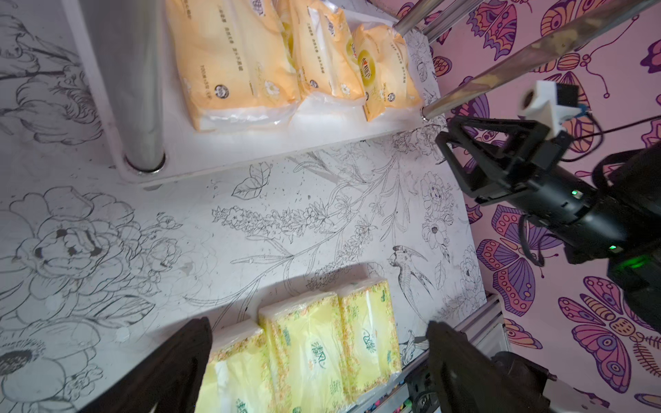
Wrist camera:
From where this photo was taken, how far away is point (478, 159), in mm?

Approx. 259 millimetres.

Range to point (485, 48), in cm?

Approx. 59.9 centimetres.

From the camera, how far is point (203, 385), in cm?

Approx. 20.0 centimetres.

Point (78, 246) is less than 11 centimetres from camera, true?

No.

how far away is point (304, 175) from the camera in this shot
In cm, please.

Approx. 35.3 centimetres.

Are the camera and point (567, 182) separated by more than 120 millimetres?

Yes.

